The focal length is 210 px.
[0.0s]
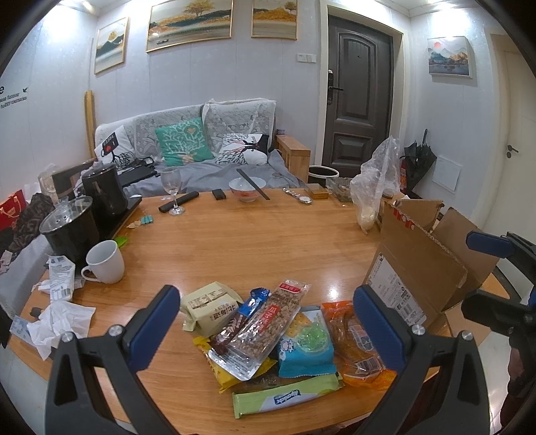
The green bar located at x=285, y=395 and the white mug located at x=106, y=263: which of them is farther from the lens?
The white mug, by depth.
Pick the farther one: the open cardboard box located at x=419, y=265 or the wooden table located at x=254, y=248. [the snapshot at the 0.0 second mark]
The wooden table is farther.
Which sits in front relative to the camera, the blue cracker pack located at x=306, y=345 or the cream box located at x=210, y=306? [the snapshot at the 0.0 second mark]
It's the blue cracker pack.
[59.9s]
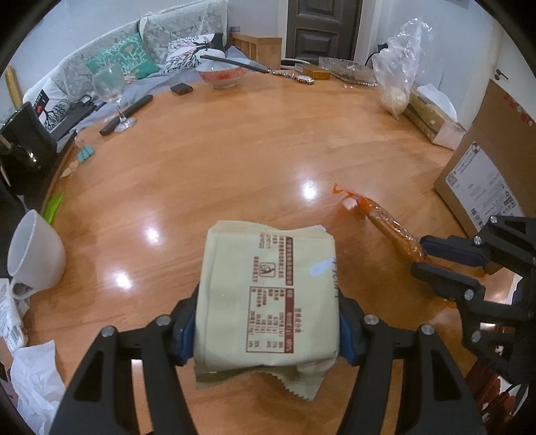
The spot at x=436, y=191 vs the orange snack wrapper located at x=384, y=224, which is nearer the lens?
The orange snack wrapper located at x=384, y=224 is closer to the camera.
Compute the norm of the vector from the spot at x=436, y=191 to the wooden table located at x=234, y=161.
Around 27.8 cm.
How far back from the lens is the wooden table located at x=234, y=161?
The camera is 22.5 cm from the wooden table located at x=234, y=161.
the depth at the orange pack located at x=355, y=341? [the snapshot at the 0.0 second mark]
24.5 cm, roughly.
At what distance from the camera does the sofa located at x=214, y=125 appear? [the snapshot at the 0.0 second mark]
About 151.9 cm from the camera.
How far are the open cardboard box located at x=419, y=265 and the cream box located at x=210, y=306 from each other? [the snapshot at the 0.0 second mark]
Around 27.3 cm, point to point.
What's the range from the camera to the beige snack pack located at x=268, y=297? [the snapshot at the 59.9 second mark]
Close to 8.6 cm.
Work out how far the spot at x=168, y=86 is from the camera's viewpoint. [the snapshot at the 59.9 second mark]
Estimated at 73.0 cm.
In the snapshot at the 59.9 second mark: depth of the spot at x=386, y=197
Depth: 20.3 cm.
